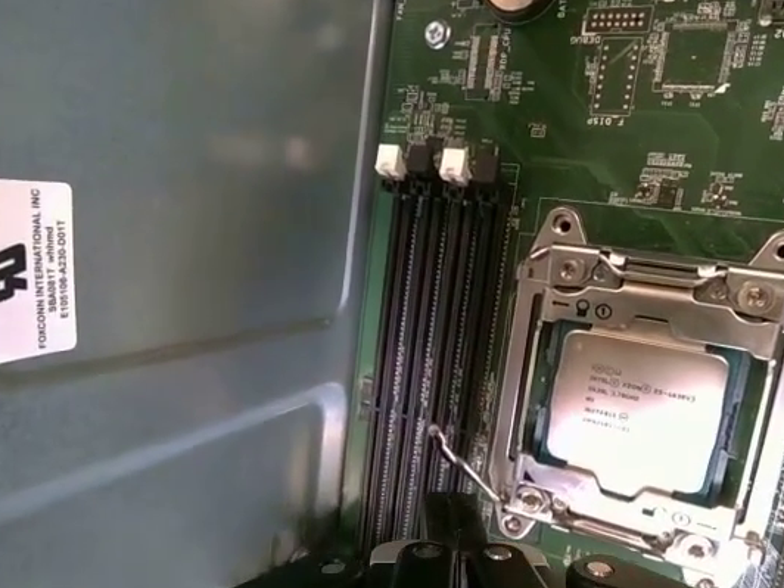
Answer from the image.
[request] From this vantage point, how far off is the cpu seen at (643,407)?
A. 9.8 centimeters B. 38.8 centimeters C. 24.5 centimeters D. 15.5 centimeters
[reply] D. 15.5 centimeters
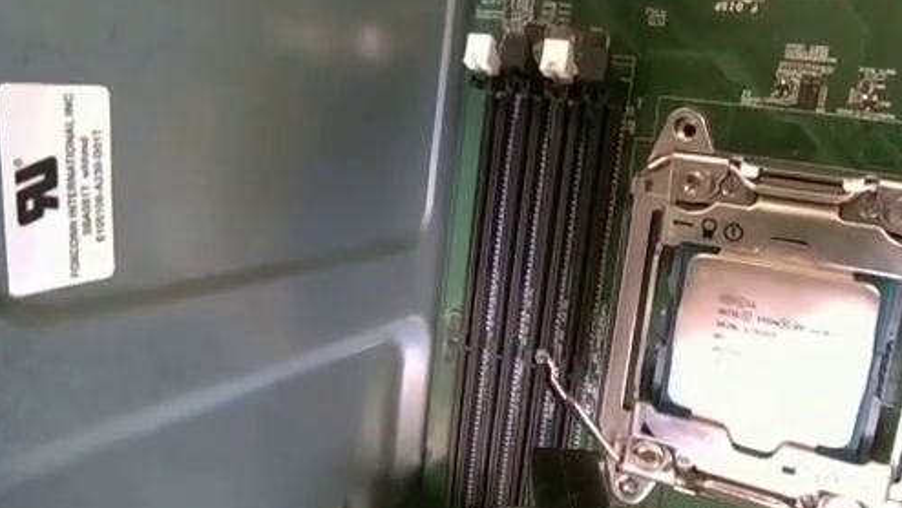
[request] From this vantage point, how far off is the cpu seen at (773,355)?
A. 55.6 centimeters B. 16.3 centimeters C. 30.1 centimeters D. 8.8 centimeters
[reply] B. 16.3 centimeters
